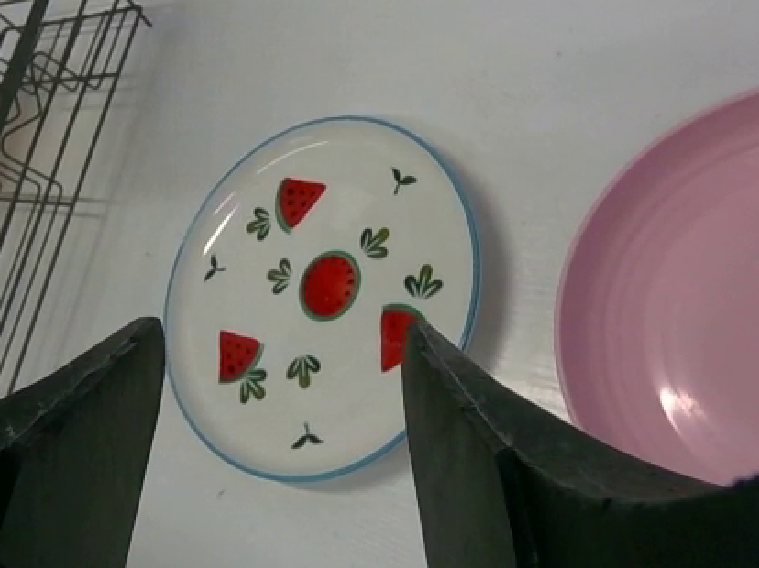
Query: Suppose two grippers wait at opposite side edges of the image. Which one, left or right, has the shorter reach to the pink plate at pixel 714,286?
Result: Right.
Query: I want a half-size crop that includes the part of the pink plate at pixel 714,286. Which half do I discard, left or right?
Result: Left.
